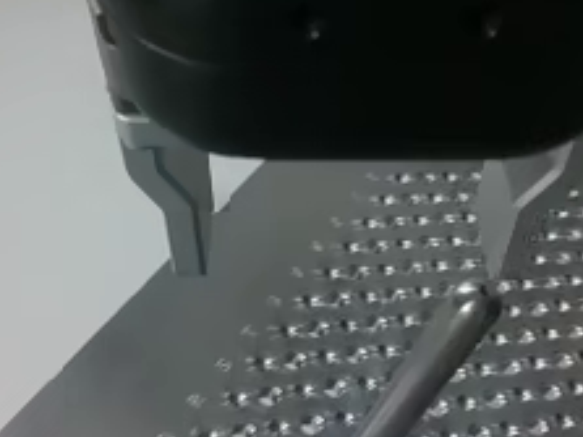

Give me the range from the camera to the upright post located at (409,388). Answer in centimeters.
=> Approx. 19.8 cm.
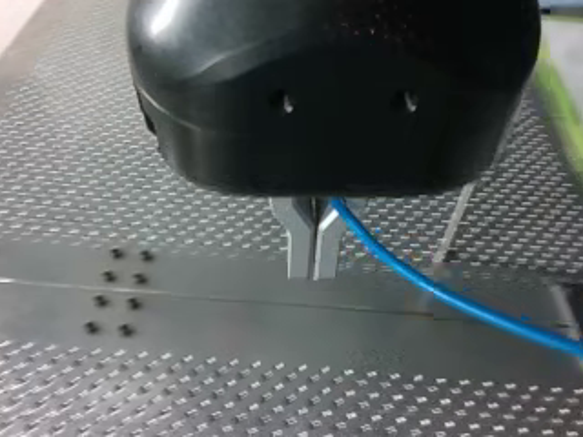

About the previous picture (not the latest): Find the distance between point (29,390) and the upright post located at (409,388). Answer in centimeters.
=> Approx. 16.7 cm.
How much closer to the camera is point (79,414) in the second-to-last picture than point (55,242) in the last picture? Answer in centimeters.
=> 26.0 cm.
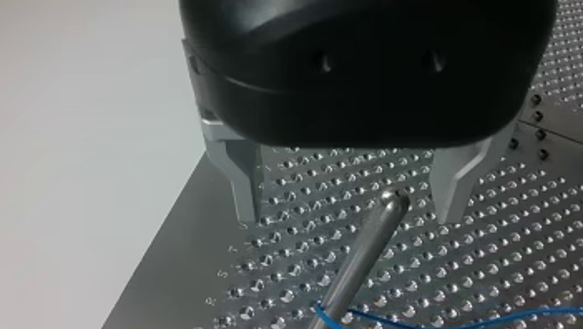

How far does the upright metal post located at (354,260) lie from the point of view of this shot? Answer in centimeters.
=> Approx. 20.4 cm.
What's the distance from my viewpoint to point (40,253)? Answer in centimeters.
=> Approx. 30.9 cm.
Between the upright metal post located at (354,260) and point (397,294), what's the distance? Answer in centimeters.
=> Approx. 15.3 cm.
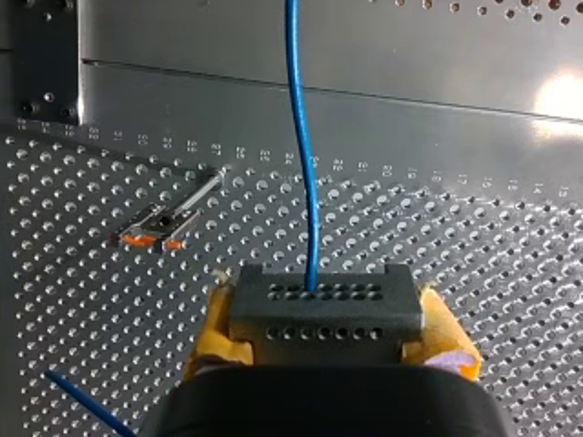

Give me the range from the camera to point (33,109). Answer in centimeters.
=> Approx. 44.4 cm.
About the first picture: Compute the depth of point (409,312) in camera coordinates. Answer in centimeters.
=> Approx. 36.6 cm.
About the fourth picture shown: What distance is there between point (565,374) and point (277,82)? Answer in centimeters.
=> Approx. 35.4 cm.
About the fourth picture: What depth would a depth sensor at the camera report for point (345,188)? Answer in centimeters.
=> Approx. 44.7 cm.
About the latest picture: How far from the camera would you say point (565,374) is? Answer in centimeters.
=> Approx. 47.5 cm.
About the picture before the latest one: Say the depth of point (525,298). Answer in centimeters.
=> Approx. 35.9 cm.
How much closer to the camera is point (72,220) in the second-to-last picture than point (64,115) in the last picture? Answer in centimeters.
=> 11.7 cm.
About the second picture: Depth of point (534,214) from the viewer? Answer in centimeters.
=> Approx. 64.6 cm.
